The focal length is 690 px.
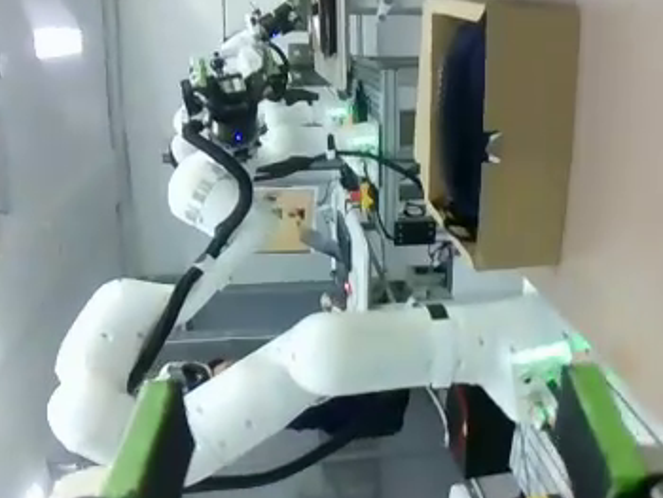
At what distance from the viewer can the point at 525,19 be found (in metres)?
0.52

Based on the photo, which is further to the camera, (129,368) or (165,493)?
(129,368)

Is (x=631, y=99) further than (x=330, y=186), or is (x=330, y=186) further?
(x=330, y=186)

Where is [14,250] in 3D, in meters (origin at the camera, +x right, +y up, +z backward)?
(-1.771, -0.030, -3.522)

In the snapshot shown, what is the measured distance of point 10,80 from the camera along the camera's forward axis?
11.316ft

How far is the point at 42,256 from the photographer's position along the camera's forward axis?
3.97 meters

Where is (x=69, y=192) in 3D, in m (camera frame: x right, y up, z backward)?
(-1.839, 0.381, -4.514)

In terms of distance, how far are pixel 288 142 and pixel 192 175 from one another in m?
1.44

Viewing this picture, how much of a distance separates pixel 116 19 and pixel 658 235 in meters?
6.03

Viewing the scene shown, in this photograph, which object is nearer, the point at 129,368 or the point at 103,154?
the point at 129,368

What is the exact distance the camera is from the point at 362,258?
2.50 meters

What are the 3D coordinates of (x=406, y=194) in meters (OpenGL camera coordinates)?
(0.267, 0.195, -2.411)

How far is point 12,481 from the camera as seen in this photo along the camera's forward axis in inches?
127.72

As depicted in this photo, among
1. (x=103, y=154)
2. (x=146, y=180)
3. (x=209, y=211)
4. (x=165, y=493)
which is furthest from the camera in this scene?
(x=146, y=180)

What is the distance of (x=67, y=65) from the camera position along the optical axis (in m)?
4.45

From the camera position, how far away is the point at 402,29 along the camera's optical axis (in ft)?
13.54

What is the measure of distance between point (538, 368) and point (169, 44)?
18.556 feet

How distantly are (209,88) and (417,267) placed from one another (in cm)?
180.9

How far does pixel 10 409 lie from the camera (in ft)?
10.89

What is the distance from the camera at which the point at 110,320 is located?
37.25 inches

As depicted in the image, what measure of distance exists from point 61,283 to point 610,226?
4.28 meters

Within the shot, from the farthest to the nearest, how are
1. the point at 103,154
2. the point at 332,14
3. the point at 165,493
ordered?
the point at 103,154, the point at 332,14, the point at 165,493

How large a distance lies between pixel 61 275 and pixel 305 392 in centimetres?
383.4
